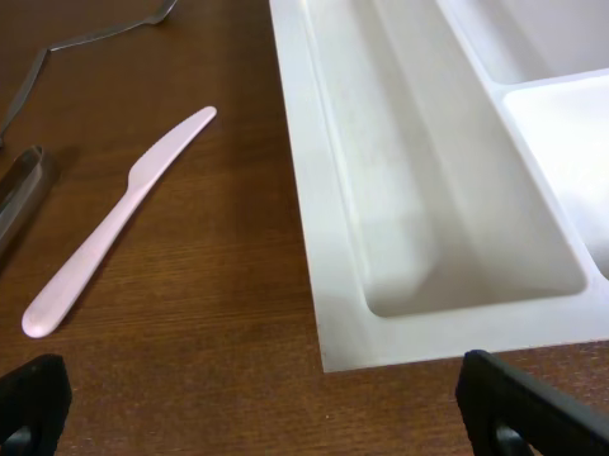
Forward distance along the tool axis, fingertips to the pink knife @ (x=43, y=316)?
4.0 inches
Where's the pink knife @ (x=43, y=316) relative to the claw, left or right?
Left
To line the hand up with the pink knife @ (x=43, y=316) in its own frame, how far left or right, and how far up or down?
Left: 4.6 inches / down: 2.5 inches
